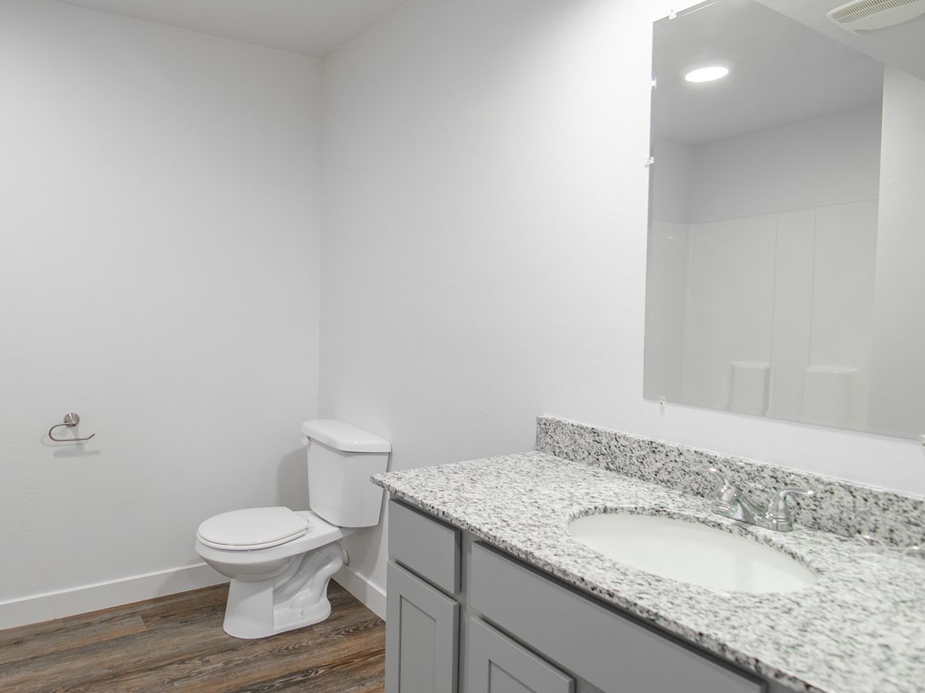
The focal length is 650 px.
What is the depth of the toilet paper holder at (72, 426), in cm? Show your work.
Endpoints: (46, 433), (94, 433)
True size ≈ 19.9 cm
Size in pixels = 94 − 46 = 48 px
Distance = focal length × true size / size in pixels = 650 × 19.9 / 48 = 269.5 cm
